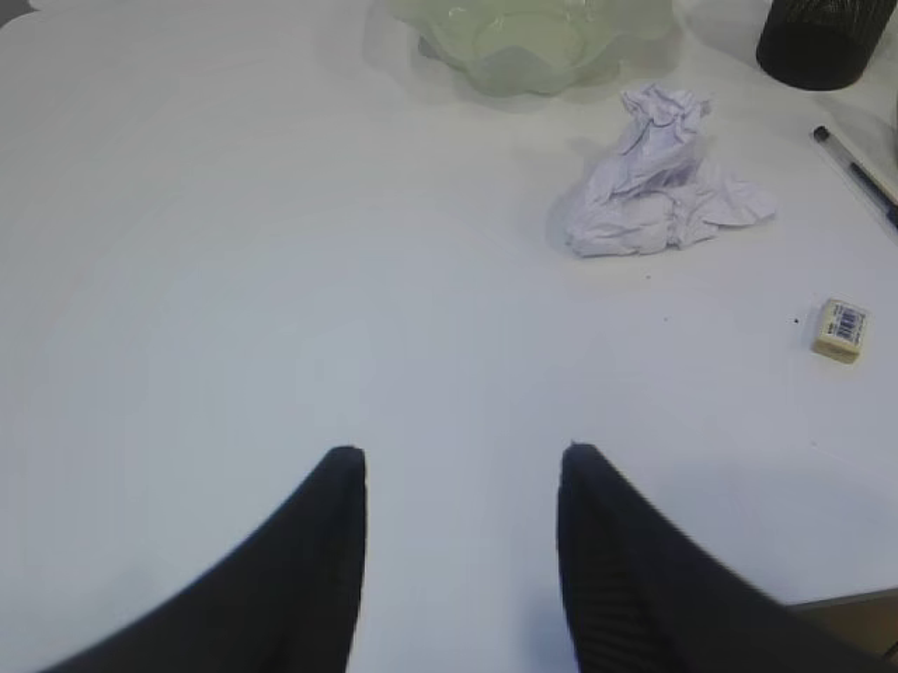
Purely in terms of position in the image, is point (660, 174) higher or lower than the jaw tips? higher
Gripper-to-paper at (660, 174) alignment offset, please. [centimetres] 12.3 cm right, 0.1 cm up
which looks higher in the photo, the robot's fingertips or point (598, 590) the robot's fingertips
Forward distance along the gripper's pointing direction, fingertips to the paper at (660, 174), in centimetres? 31.9 cm
